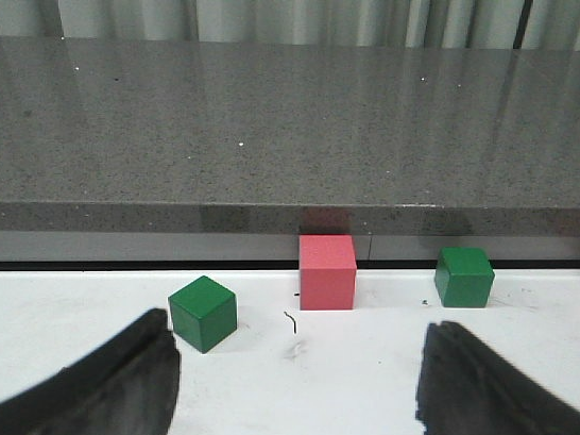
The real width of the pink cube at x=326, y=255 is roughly 5.8 centimeters.
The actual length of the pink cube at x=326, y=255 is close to 8.1 centimeters.
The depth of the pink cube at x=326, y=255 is 55.8 centimeters.
